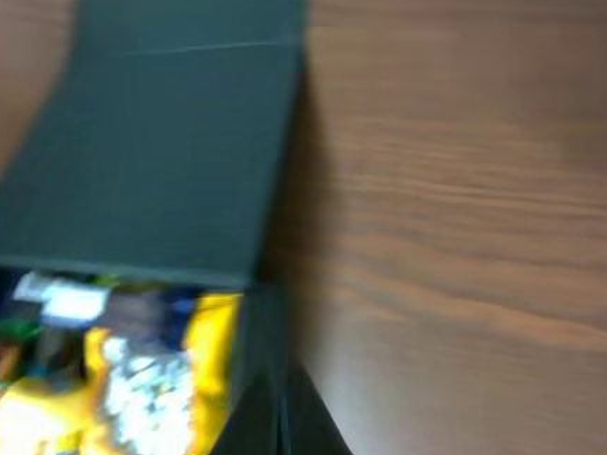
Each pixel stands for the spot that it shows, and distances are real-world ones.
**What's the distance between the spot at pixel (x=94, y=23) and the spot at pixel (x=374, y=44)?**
Approximately 22.4 centimeters.

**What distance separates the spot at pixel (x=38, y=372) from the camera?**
About 28.8 centimeters.

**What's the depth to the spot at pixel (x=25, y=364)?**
Its depth is about 28.2 centimeters.

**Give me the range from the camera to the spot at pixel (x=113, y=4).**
Depth: 35.2 centimeters.

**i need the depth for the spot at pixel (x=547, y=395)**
26.5 centimeters from the camera.

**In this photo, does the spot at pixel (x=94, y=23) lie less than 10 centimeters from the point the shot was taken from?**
no

